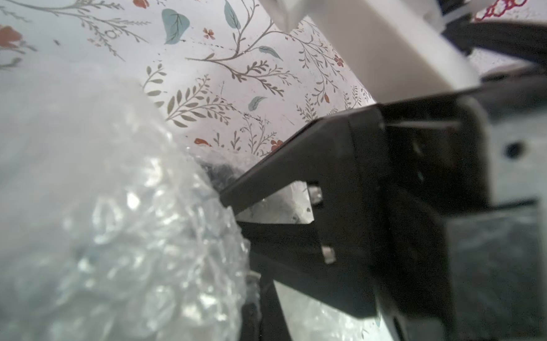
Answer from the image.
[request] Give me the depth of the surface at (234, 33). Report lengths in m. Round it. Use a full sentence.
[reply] From the lens, the surface at (234, 33) is about 0.18 meters away.
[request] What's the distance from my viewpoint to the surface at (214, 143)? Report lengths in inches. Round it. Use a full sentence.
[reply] The surface at (214, 143) has a depth from the camera of 5 inches.
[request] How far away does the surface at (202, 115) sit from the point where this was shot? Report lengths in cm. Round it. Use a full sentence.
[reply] From the lens, the surface at (202, 115) is about 14 centimeters away.
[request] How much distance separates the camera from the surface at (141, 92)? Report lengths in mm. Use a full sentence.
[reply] The surface at (141, 92) lies at roughly 110 millimeters from the camera.
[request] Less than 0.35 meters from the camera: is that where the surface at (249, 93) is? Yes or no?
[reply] Yes.
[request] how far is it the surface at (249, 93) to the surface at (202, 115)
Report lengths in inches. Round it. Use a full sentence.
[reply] The straight-line distance between the surface at (249, 93) and the surface at (202, 115) is 2 inches.
